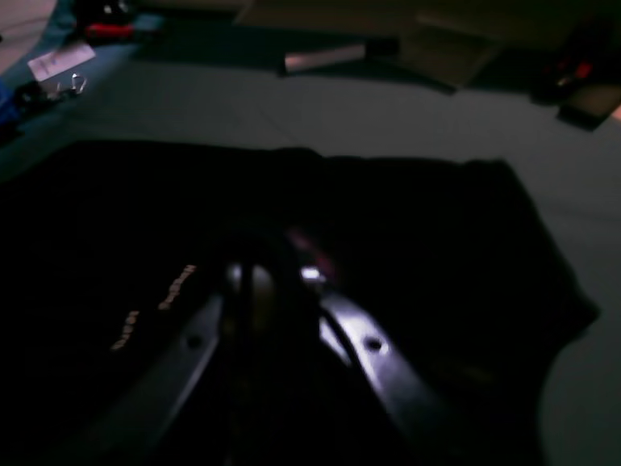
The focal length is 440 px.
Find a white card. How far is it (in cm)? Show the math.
Position in the image: (47, 65)
Endpoints: (32, 72), (91, 47)
Size in the image = sqrt((91 - 32)**2 + (72 - 47)**2) = 64 px
True size ~ 8.8 cm
Distance from the camera = focal length * true size / size in the image = 440 * 8.8 / 64 = 60.5 cm
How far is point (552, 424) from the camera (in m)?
0.291
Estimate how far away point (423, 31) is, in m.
0.534
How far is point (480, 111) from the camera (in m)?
0.449
